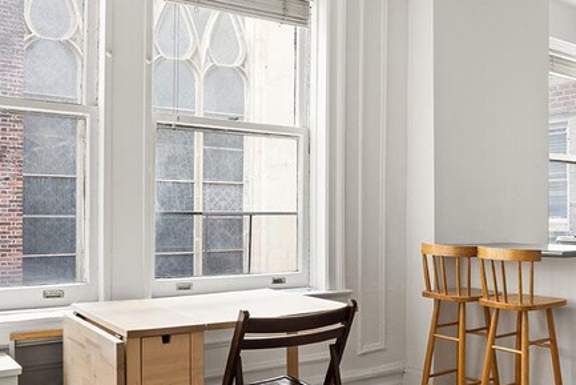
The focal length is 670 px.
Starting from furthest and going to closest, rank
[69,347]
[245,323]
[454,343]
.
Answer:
[454,343]
[69,347]
[245,323]

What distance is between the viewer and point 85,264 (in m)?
3.38

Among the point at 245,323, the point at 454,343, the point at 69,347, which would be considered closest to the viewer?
the point at 245,323

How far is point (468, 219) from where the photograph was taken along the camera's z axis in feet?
13.4

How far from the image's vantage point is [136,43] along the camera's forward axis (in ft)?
11.4

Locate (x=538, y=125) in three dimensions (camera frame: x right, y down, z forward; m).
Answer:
(1.73, -0.47, 4.44)

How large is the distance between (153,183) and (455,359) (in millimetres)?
2009

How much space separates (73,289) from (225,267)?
0.74 metres

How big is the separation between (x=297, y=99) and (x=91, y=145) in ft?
3.83

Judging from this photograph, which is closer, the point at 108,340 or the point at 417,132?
the point at 108,340

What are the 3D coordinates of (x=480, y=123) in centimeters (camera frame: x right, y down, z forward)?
(123, -44, 416)

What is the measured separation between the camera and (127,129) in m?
3.43

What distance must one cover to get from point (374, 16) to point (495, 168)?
47.9 inches

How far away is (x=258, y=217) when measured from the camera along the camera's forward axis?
3.83m

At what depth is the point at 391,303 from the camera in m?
4.08

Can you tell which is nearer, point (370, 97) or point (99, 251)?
point (99, 251)

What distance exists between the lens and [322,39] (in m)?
3.96

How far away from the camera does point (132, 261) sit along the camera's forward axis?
3.41 metres

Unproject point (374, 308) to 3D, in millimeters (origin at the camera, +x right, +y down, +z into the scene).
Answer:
(529, 698, 4016)

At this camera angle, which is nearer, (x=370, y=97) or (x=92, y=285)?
(x=92, y=285)

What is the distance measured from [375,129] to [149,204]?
138 cm

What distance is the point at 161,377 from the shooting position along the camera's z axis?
2406 millimetres

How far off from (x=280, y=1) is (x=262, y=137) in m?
0.76
